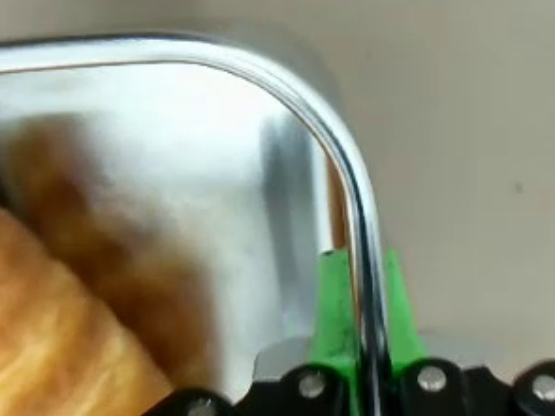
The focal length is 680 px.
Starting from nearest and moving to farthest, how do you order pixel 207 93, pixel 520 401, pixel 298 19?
pixel 520 401, pixel 207 93, pixel 298 19

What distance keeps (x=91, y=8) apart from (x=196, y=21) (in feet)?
0.109

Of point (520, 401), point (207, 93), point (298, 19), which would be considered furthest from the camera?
point (298, 19)

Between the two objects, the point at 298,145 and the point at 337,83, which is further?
the point at 337,83

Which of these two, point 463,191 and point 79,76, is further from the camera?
point 463,191

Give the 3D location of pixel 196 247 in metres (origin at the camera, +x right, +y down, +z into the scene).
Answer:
(-0.021, 0.011, 0.180)

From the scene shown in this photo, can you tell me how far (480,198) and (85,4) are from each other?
132mm

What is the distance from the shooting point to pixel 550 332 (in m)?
0.223

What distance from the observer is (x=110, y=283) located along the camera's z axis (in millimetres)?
188

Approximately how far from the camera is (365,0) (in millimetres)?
176

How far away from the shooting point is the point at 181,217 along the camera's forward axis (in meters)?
0.177

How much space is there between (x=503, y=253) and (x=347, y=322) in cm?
10.3

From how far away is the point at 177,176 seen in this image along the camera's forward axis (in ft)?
0.564

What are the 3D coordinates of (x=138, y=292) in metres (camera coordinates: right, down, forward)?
(-0.039, 0.024, 0.188)

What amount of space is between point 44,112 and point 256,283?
0.071 meters

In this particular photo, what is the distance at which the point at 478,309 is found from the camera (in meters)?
0.223

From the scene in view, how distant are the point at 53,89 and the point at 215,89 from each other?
4.2 cm

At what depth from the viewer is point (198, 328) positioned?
192 millimetres

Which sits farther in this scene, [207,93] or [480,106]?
[480,106]

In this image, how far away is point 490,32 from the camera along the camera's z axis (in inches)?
6.84

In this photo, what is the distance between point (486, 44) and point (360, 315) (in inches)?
3.57

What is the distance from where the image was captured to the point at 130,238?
0.181 meters

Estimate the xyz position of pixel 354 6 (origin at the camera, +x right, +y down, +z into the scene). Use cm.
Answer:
(2.0, -5.4, 17.7)
